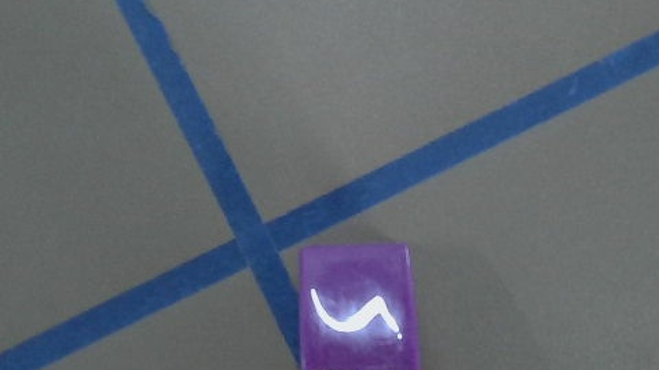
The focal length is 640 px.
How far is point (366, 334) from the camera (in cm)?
17.1
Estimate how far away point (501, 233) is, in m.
0.196
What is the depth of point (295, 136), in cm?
19.9
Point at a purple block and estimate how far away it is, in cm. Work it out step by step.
Pixel: (357, 288)
Opposite edges: (301, 310), (415, 307)
Size in the image = √((415 − 301)² + (310 − 307)²) = 114 px
True size ≈ 3.1 cm
Distance = focal length × true size ÷ size in the image = 640 × 3.1 ÷ 114 = 17.4 cm
